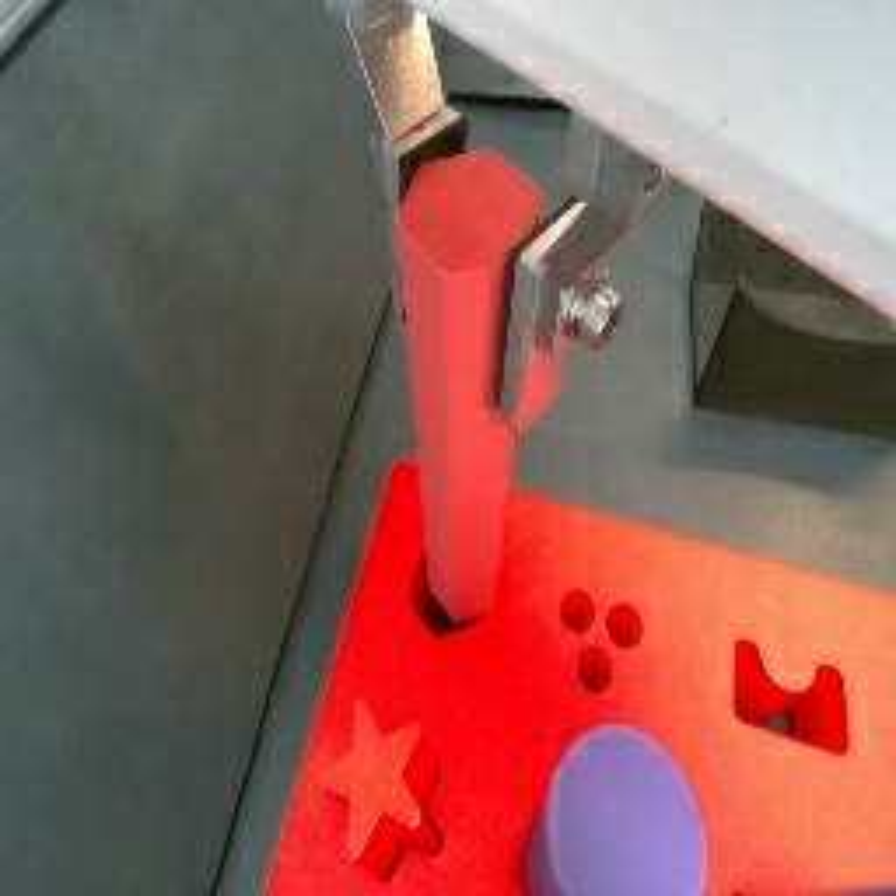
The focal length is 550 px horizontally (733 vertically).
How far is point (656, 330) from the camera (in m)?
0.365
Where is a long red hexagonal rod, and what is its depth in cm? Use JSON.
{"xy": [463, 218], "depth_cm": 11.8}
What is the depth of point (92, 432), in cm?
24.3
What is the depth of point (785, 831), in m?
0.198
